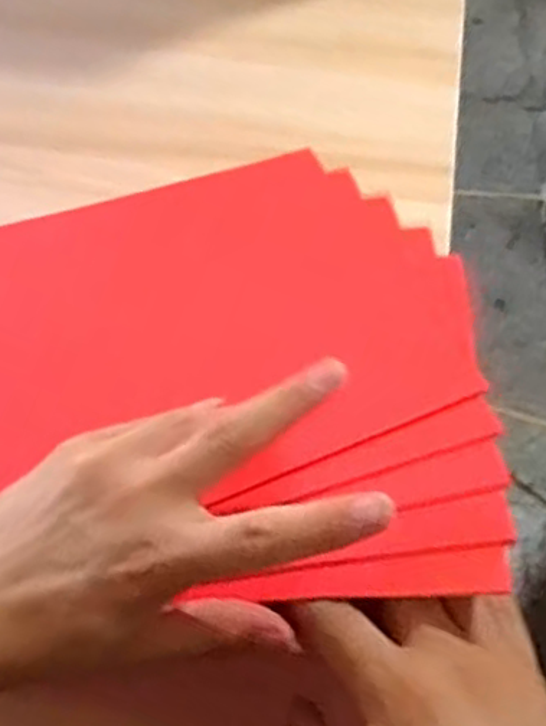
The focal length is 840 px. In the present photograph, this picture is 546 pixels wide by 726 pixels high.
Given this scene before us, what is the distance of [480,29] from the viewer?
2.188 m

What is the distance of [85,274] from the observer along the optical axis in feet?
1.577

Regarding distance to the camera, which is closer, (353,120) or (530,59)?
(353,120)

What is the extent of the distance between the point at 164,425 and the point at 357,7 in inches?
28.09

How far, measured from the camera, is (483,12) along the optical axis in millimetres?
2223

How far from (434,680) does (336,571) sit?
2.16 inches

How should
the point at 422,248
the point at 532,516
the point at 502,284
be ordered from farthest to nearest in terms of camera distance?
1. the point at 502,284
2. the point at 532,516
3. the point at 422,248

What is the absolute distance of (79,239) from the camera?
1.576ft

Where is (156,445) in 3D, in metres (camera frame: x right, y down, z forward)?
(-0.048, 0.033, 0.347)

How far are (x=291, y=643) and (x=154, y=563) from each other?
0.066 metres

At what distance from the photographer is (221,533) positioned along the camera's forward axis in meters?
0.315

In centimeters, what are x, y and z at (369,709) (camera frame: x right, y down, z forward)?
(3.4, 12.4, 32.3)

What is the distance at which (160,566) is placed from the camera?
319 mm

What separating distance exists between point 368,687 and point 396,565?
0.049 m

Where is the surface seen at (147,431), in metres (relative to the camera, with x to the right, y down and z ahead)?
(-0.053, 0.028, 0.354)

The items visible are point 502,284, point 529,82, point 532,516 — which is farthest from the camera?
point 529,82

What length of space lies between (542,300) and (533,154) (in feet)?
1.413

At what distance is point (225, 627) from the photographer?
0.341m

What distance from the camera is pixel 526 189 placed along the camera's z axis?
6.100 ft

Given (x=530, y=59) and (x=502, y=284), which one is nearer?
(x=502, y=284)

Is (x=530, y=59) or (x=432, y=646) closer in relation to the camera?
(x=432, y=646)

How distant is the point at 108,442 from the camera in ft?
1.132

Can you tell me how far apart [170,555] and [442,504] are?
0.118 metres
